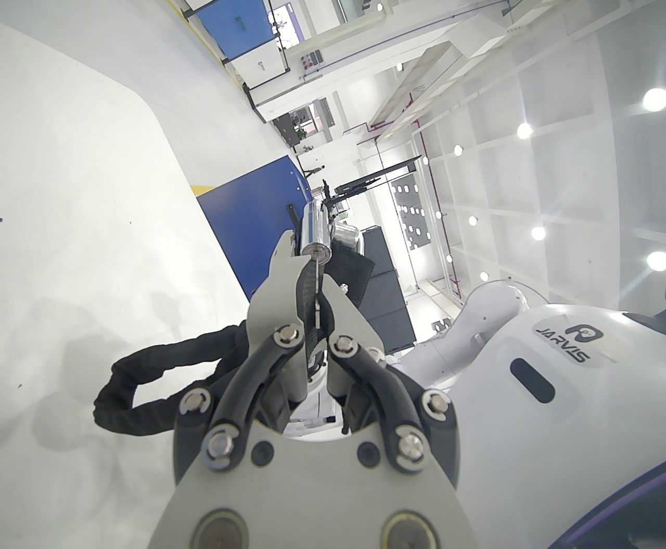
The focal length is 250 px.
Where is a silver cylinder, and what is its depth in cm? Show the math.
Pixel: (315, 235)
Opposite edges: (301, 232), (329, 232)
Size in pixels = 329 − 301 = 28 px
Actual size ≈ 1.7 cm
Depth = focal length × actual size / size in pixels = 250 × 1.7 / 28 = 15.2 cm
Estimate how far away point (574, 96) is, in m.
3.141
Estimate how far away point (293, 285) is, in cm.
11.1
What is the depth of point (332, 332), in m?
0.095
